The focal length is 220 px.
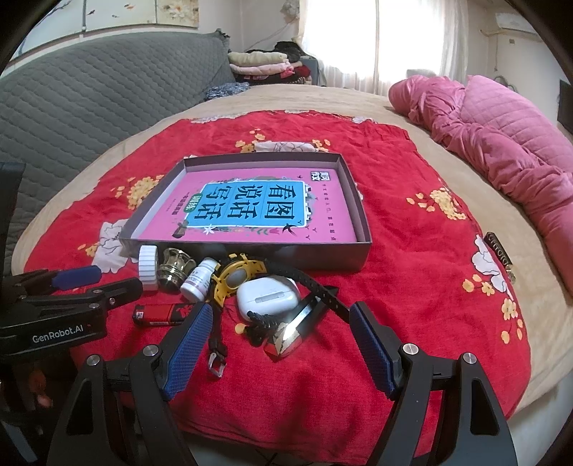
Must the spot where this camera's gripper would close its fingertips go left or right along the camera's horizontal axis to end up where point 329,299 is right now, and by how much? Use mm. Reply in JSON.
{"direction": "right", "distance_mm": 36}

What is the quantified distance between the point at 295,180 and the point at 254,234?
13.8 cm

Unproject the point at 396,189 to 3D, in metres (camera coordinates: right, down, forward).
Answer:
(0.200, -0.098, 0.341)

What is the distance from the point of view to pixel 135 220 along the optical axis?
26.5cm

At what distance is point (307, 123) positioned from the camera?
22.86 inches

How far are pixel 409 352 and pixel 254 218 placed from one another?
24.5 centimetres

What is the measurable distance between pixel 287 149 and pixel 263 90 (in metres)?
1.15

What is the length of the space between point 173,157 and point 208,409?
51.2cm

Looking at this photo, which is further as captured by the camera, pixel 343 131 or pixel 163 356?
pixel 343 131

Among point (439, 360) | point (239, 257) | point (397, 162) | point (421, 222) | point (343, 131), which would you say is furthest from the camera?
point (343, 131)

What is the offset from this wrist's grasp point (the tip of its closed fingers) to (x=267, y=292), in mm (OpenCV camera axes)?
(-15, 7, 73)

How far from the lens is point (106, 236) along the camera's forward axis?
25.0 cm

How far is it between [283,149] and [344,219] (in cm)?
24.4

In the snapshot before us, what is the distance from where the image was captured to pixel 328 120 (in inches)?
23.50

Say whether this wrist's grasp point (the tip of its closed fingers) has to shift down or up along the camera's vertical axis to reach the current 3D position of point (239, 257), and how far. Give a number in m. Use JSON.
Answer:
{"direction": "up", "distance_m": 0.025}

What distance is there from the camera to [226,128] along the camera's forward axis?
1.857 feet

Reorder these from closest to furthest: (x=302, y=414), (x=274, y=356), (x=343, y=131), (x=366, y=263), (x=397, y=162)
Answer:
(x=302, y=414) < (x=274, y=356) < (x=366, y=263) < (x=397, y=162) < (x=343, y=131)

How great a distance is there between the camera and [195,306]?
10.5 cm

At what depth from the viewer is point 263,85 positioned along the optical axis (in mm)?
1435

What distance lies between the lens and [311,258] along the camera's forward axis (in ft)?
0.72

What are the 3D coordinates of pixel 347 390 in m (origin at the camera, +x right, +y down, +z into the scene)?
(0.051, 0.115, 0.143)

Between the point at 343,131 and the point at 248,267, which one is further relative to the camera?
the point at 343,131

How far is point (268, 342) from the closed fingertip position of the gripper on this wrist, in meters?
0.06

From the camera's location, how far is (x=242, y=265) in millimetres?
213

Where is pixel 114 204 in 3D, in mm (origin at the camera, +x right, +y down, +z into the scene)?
(-331, -81, 338)

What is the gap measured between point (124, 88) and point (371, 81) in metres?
2.61
